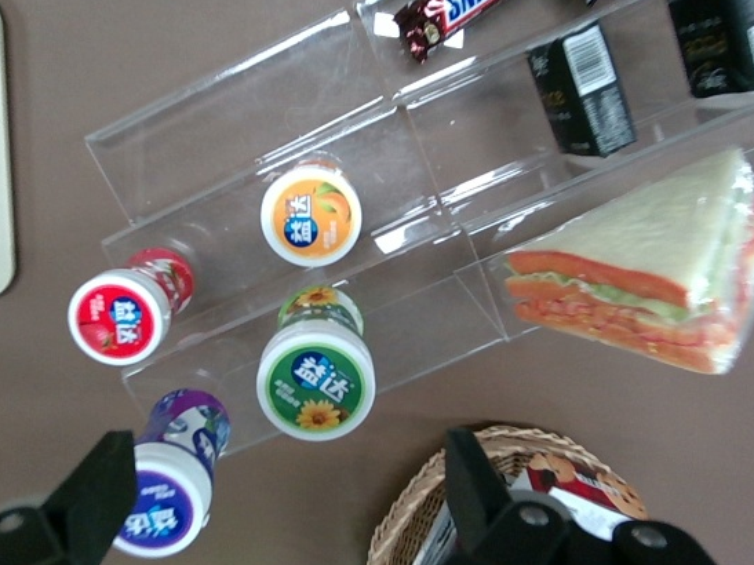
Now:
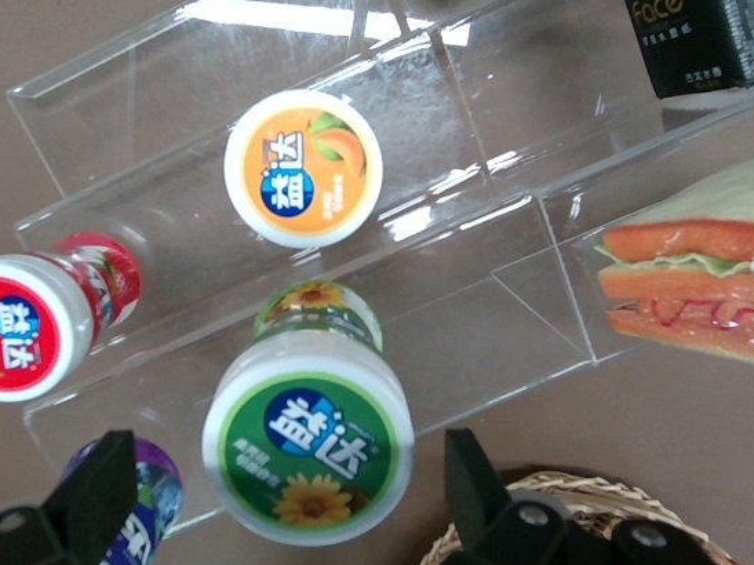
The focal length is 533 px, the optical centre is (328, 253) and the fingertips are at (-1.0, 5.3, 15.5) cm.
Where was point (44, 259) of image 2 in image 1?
[139, 272]
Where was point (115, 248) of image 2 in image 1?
[175, 260]
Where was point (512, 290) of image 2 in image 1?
[449, 292]
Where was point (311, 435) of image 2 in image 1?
[317, 377]
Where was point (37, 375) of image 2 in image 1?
[139, 348]
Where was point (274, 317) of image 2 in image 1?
[293, 311]
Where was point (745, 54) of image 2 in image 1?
[600, 137]
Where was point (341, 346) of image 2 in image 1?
[334, 329]
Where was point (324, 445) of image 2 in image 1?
[324, 383]
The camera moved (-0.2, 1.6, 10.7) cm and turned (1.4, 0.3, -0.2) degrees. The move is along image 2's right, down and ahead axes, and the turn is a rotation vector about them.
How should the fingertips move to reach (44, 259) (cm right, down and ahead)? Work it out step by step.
In image 1: (139, 272)
Lens distortion: small
Without the rotation = (139, 272) rotated by (-1.4, -0.3, 0.2) degrees = (136, 284)
Shift in x = 136 - 44 = 92 px
Pixels from centre = 136 - 328 = -192 px
Depth = (focal length * move right - pixels from centre * move ahead) / shift = (533 * (-0.2) - (-192) * 10.7) / 92 = (-106.6 - (-2054.4)) / 92 = 1947.8 / 92 = 21.2 cm
Right of the camera = (x - centre x) * depth / focal length = (44 - 328) * 21.2 / 533 = -11.3 cm
Down from the camera = (y - centre y) * depth / focal length = (259 - 253) * 21.2 / 533 = 0.2 cm
From the fingertips = (right, down, depth) - fingertips = (-11.3, 0.2, 21.2) - (-1.0, 5.3, 15.5) = (-10.3, -5.1, 5.7) cm
Between the fingers? no
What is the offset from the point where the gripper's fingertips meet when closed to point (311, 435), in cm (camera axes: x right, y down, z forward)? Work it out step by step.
In image 1: (317, 377)
Lens distortion: small
Without the rotation = (317, 377) rotated by (-1.4, -0.3, 0.2) degrees = (314, 391)
Shift in y = 391 - 435 = -44 px
Pixels from centre = 391 - 253 = 138 px
Depth = (focal length * move down - pixels from centre * move ahead) / shift = (533 * 1.6 - 138 * 10.7) / (-44) = (852.8 - 1476.6) / (-44) = -623.8 / (-44) = 14.2 cm
Right of the camera = (x - centre x) * depth / focal length = (311 - 328) * 14.2 / 533 = -0.5 cm
Down from the camera = (y - centre y) * depth / focal length = (435 - 253) * 14.2 / 533 = 4.8 cm
From the fingertips = (right, down, depth) - fingertips = (-0.5, 4.8, 14.2) - (-1.0, 5.3, 15.5) = (0.5, -0.5, -1.3) cm
Between the fingers? yes
